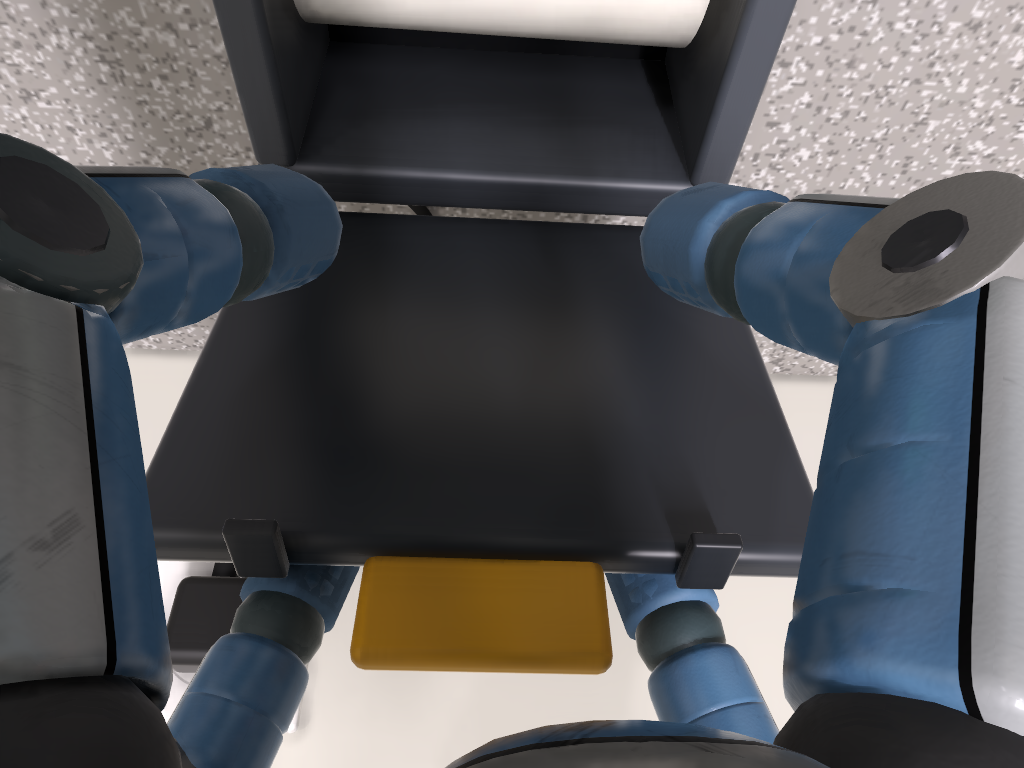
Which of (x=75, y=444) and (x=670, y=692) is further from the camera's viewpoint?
(x=670, y=692)

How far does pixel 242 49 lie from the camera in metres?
0.197

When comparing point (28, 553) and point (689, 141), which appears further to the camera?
point (689, 141)

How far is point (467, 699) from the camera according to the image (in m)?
0.345

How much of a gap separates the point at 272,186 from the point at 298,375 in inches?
2.93

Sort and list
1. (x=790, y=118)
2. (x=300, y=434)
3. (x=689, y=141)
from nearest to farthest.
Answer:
(x=300, y=434), (x=689, y=141), (x=790, y=118)

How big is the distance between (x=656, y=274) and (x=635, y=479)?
0.172 ft

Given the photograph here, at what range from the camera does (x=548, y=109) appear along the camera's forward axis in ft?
0.832

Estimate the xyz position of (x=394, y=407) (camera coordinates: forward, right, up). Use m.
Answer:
(0.176, -0.028, -0.006)

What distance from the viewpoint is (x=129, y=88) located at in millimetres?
304

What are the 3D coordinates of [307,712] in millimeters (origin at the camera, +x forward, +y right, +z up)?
(338, -94, -151)

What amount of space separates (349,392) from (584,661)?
0.084 metres

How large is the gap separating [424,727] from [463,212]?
0.795ft

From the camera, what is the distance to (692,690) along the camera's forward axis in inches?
5.62

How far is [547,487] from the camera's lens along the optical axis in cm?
16.1

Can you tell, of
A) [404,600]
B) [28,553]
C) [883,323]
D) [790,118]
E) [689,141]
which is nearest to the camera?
[28,553]

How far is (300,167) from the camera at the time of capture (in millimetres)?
230

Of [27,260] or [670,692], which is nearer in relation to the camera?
[27,260]

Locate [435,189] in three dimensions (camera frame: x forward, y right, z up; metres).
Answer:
(0.235, -0.025, 0.062)

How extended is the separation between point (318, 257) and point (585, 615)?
0.084 metres

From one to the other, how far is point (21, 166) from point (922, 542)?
0.290ft

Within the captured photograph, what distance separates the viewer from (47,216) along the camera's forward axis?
0.237 feet

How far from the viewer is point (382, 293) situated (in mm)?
208
